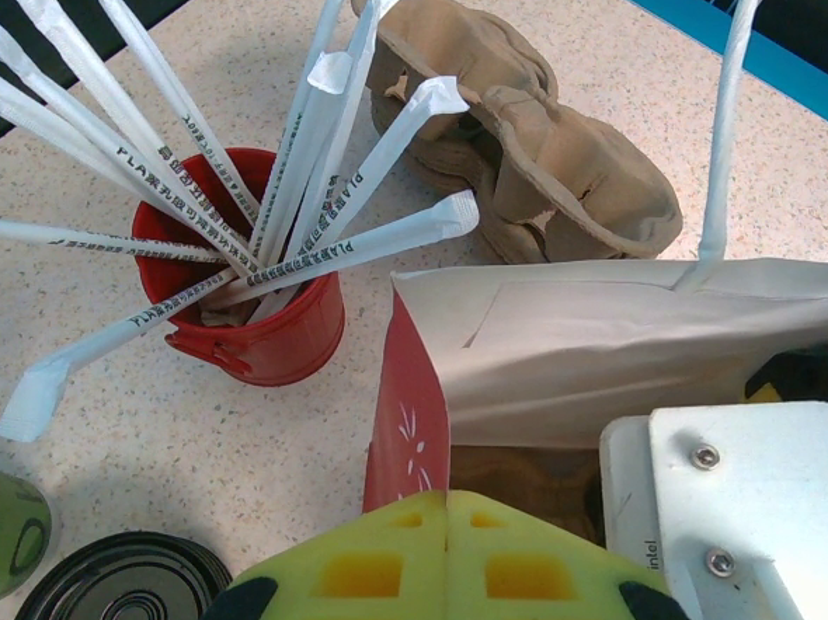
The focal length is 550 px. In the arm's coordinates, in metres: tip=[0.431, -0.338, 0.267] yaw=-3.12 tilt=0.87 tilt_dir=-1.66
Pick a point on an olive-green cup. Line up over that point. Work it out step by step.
Olive-green cup: at (20, 509)
Where the gripper would land: (393, 537)
Gap right in the image ≈ -0.188 m
Gap up in the image ≈ 0.009 m
Image right, in the arm's axes = (cos(yaw), sin(yaw)) = (cos(-3.12), sin(-3.12)) = (-1.000, -0.022)
Image up, in the arm's axes = (-sin(yaw), cos(yaw)) = (0.022, -1.000)
Move = gap right × image right + gap up × image up = -0.188 × (-1.000, -0.022) + 0.009 × (0.022, -1.000) = (0.188, -0.005) m
New position = tip + move = (0.431, -0.338) + (0.188, -0.005) = (0.619, -0.343) m
Distance to move = √(0.188² + (-0.005)²) = 0.188 m
Already lined up (within 0.02 m)? 0.188 ≥ 0.02, so no
